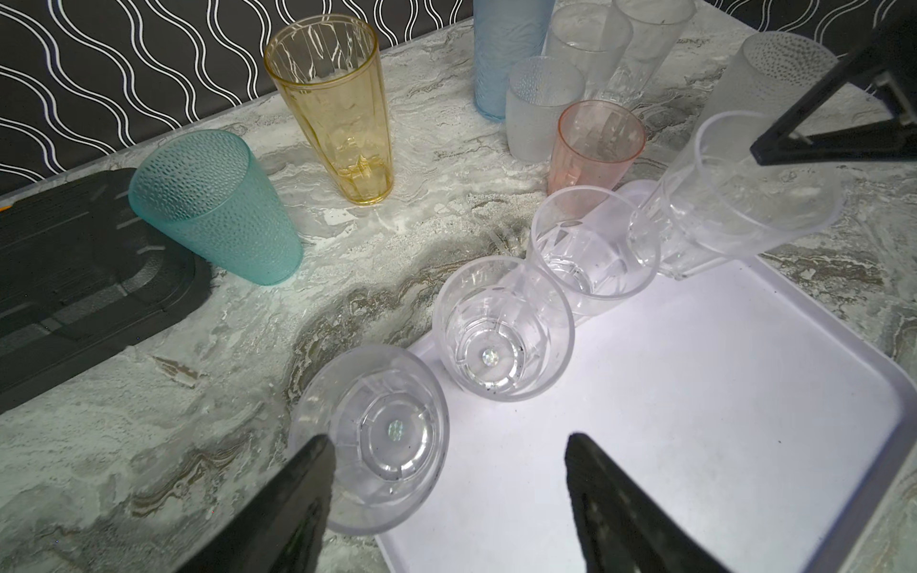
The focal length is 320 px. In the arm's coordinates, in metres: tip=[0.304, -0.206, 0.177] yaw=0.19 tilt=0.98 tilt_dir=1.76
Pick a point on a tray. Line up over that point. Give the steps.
Tray: pixel (694, 396)
Spot straight below the gripper: (453, 459)
Error right in the picture: about 0.189 m
Error up in the picture: about 0.039 m
Picture right, in the arm's axes = (cos(yaw), sin(yaw)) = (cos(0.19), sin(0.19)) = (0.982, 0.189)
Picture up, in the arm's axes = (-sin(yaw), cos(yaw)) = (-0.189, 0.982)
Move = error right * picture right + error up * picture up = 0.189 * (0.982, 0.189) + 0.039 * (-0.189, 0.982) = (0.178, 0.074) m
Goal = tip + move = (0.304, -0.206) + (0.178, 0.074) = (0.482, -0.132) m
Length of the move = sqrt(0.178^2 + 0.074^2) = 0.193 m
Lined up already (within 0.02 m)? 0.193 >= 0.02, so no
